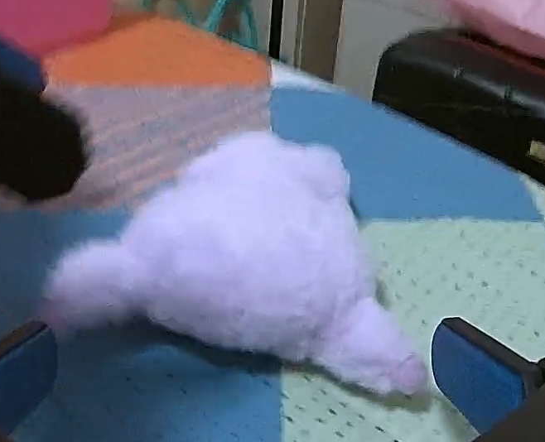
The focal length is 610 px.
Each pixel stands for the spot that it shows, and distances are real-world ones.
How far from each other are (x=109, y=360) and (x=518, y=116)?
68.0cm

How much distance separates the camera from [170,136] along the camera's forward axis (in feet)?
0.93

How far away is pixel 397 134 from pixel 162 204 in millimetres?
166

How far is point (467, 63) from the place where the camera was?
30.58 inches

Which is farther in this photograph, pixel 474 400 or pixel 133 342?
pixel 133 342

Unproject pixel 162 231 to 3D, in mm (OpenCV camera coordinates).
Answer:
(-30, 3, 168)

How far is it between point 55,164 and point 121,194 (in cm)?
13.9

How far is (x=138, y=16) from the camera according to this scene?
417 millimetres

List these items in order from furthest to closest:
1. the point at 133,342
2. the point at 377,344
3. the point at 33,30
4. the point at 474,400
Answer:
the point at 33,30
the point at 133,342
the point at 377,344
the point at 474,400

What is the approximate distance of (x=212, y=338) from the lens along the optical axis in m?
0.17

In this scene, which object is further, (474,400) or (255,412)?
(255,412)

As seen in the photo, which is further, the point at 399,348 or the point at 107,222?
the point at 107,222

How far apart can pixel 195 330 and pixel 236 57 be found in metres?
0.24

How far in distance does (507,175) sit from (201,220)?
18.0cm

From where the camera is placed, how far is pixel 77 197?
9.40 inches

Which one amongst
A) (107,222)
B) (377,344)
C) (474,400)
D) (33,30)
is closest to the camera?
(474,400)

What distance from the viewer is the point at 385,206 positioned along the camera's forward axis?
0.26 m

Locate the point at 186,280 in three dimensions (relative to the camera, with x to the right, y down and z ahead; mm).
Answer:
(-23, 16, 163)

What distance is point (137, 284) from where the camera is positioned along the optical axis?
0.539ft

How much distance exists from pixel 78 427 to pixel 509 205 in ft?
0.67

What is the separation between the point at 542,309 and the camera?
8.35 inches

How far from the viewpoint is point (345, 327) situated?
0.16 meters

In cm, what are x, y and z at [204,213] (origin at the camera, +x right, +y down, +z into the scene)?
(-1.9, -0.2, 17.2)
